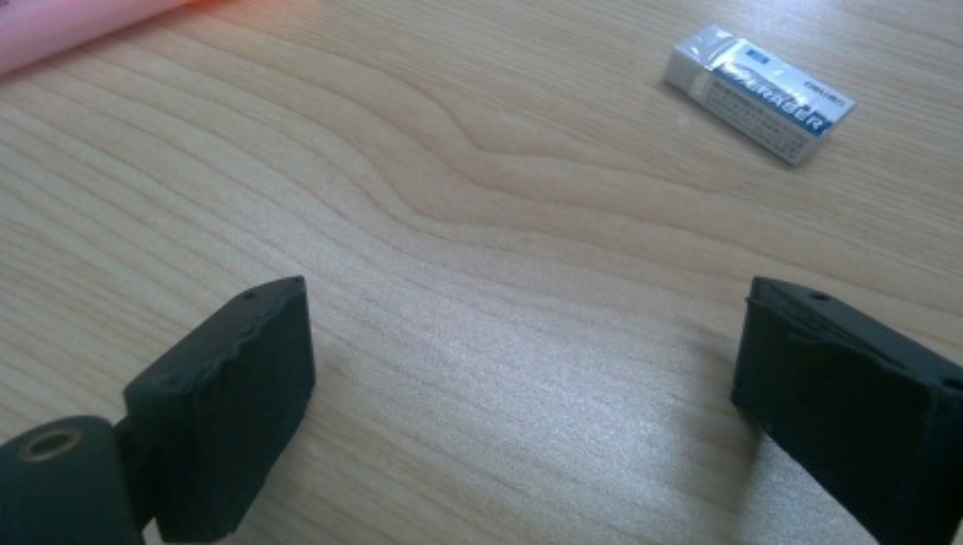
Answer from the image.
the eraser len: 43 millimetres.
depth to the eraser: 122 millimetres.
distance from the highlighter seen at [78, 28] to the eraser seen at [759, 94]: 188 millimetres.
